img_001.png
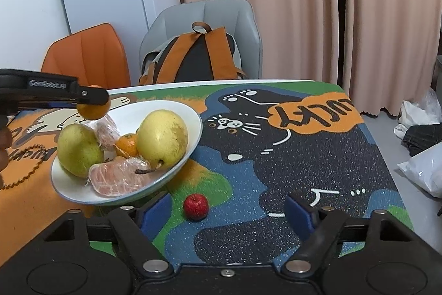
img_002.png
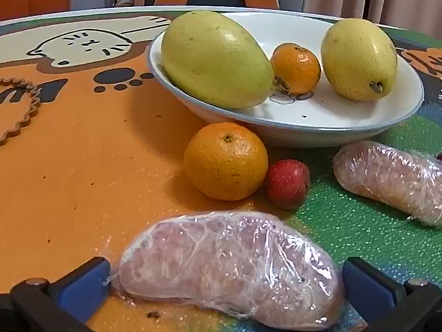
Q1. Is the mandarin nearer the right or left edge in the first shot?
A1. left

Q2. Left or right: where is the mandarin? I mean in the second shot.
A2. right

